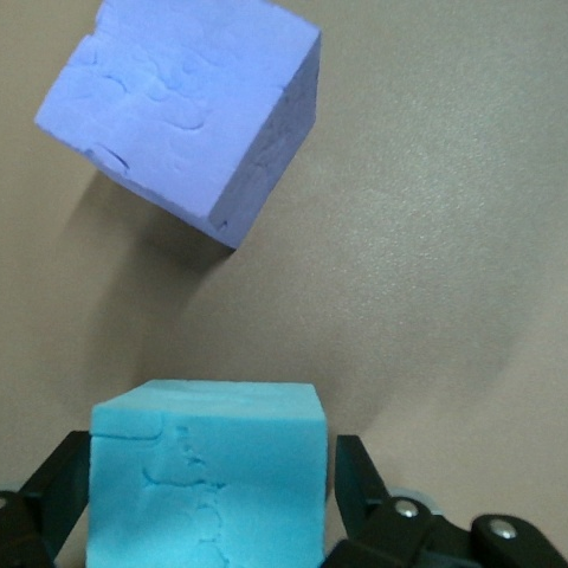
Query: Where would you grab the purple block at pixel (186, 97), its right or left side, to pull it in toward the middle of the image?
Result: right
Query: In top-left-origin pixel coordinates, would checking whether the y of the purple block at pixel (186, 97) is below the y of the light blue block at pixel (210, 470) numerically return true?
Result: yes
